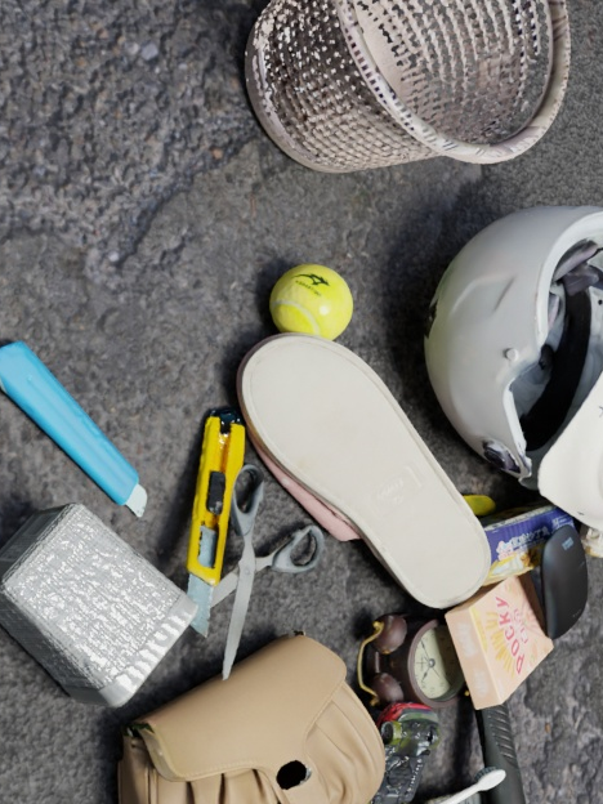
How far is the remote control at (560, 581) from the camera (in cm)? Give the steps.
Edges: (558, 528), (567, 631)
Real span parallel to the image plane ≈ 9.2 cm
Span in pixels = √((567 − 558)² + (631 − 528)²) = 103 px
Focal length ≈ 1180 px
Depth = focal length × real span / span in pixels = 1180 × 9.2 / 103 = 105.4 cm
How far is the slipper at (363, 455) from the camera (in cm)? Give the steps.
Edges: (265, 339), (455, 605)
Real span parallel to the image plane ≈ 26.6 cm
Span in pixels = √((455 − 265)² + (605 − 339)²) = 327 px
Depth = focal length × real span / span in pixels = 1180 × 26.6 / 327 = 96.0 cm
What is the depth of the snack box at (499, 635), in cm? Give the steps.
Edges: (472, 598), (509, 697)
Real span parallel to the image plane ≈ 9.2 cm
Span in pixels = √((509 − 472)² + (697 − 598)²) = 106 px
Depth = focal length × real span / span in pixels = 1180 × 9.2 / 106 = 102.4 cm
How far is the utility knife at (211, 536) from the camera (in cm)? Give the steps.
Edges: (229, 411), (197, 630)
Real span parallel to the image plane ≈ 16.4 cm
Span in pixels = √((229 − 197)² + (630 − 411)²) = 221 px
Depth = focal length × real span / span in pixels = 1180 × 16.4 / 221 = 87.6 cm
